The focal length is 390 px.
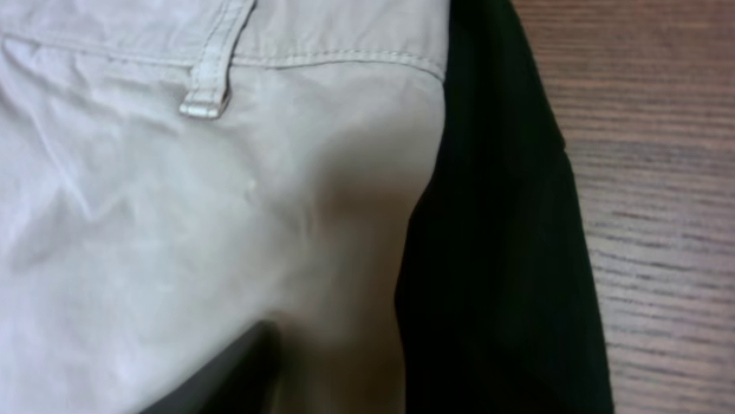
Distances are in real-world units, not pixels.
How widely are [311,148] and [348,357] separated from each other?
0.05 meters

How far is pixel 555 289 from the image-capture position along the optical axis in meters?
0.11

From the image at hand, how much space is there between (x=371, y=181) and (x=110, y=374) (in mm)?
90

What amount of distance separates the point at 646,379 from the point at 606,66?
0.10 meters

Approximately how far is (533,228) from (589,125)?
4.7cm

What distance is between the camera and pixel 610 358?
11.9 cm

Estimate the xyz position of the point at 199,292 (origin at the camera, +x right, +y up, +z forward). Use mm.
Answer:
(-46, -23, 105)

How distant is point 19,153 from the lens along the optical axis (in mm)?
123

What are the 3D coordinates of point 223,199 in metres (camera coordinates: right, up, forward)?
(-0.040, 0.002, 0.107)

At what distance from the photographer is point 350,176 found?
10.0cm

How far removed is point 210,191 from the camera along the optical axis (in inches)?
4.26

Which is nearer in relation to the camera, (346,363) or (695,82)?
(346,363)

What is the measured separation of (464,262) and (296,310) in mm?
50

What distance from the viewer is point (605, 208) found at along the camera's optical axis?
0.12m

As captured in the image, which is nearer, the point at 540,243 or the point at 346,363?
the point at 346,363

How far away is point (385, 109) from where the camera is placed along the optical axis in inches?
4.00

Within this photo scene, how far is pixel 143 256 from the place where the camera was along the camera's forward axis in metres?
0.11

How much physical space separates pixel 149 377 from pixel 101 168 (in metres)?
0.06

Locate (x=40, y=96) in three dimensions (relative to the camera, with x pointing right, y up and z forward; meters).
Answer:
(-0.107, 0.036, 0.125)

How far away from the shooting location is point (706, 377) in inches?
4.38
